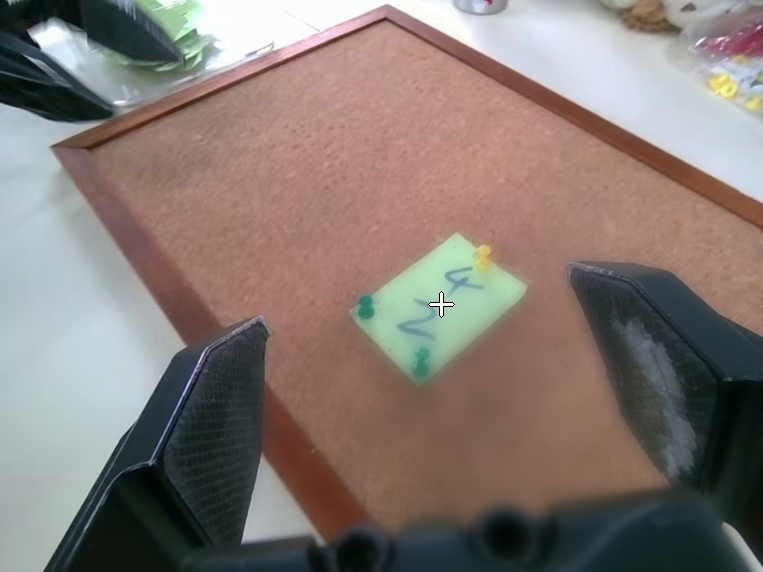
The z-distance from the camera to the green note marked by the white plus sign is 24.2 centimeters.
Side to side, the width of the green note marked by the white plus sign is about 5.2 centimeters.
